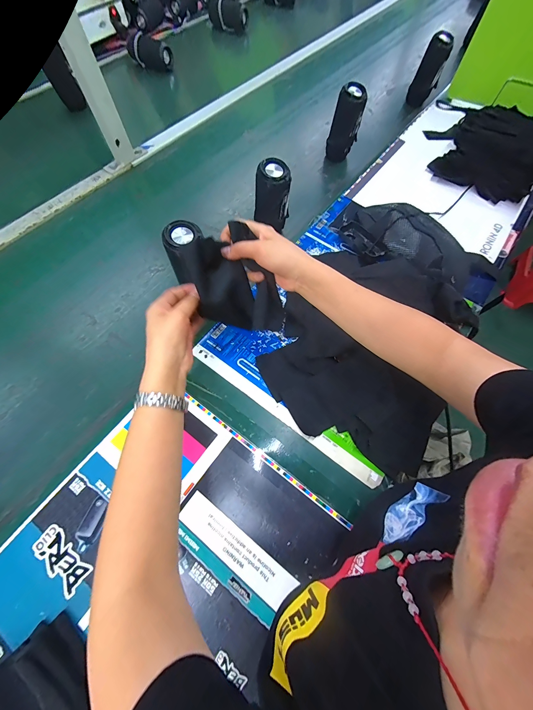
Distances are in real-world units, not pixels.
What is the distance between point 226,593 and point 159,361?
0.305 meters

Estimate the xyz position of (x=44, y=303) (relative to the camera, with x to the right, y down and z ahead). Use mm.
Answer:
(-429, -99, 519)

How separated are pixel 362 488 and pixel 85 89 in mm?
915

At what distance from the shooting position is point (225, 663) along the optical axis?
0.308 metres

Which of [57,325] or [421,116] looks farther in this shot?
[421,116]

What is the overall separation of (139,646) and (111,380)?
370 mm

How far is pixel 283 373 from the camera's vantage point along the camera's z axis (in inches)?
18.01

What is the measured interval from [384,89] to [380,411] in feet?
3.405

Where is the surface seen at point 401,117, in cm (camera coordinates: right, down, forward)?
(41.7, -73.4, 82.7)

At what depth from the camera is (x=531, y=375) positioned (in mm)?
258

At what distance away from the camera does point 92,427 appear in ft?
1.412

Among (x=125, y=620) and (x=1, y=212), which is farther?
(x=1, y=212)

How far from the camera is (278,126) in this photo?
30.87 inches

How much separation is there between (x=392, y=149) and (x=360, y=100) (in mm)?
181

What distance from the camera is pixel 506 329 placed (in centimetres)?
139.1

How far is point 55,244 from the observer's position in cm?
56.8

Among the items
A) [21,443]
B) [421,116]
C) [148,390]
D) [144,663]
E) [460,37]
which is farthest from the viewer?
[460,37]

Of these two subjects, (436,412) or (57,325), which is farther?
(57,325)

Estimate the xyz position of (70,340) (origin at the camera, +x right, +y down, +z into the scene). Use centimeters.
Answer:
(-36.3, -2.7, 49.6)

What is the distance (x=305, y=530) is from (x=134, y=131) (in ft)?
4.860

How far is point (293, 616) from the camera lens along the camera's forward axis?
0.214 meters

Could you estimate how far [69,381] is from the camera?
466mm

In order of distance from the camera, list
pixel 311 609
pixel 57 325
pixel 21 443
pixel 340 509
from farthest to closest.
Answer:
pixel 57 325
pixel 21 443
pixel 340 509
pixel 311 609
